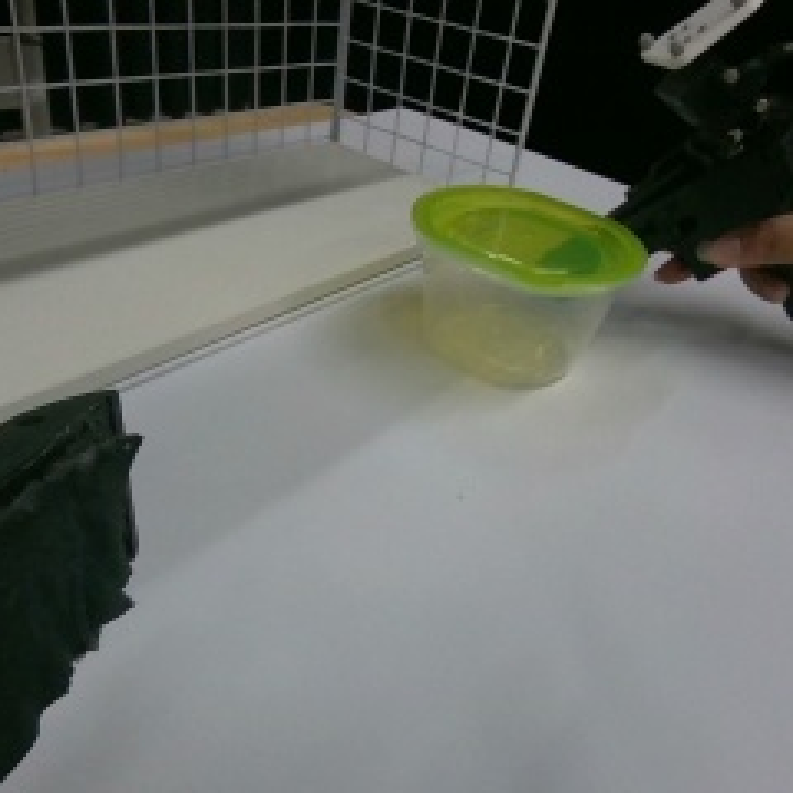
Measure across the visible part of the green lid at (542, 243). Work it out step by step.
Physical size ≈ 10.2 cm
Endpoints: (417, 198), (631, 276)
Size in the image = √((631 − 417)² + (276 − 198)²) = 228 px
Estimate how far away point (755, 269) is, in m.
0.369
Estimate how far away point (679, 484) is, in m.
0.288
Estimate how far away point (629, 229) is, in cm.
35.0
